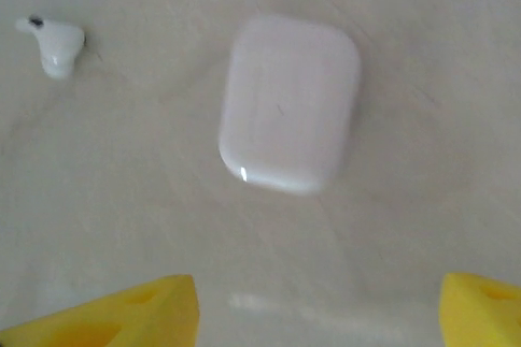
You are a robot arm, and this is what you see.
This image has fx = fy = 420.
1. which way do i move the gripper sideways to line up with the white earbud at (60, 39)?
Left.
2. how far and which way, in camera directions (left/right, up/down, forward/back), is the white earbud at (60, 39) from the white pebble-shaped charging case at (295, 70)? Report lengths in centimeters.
Left: 9.2 centimeters, up: 1.6 centimeters and forward: 2.4 centimeters.
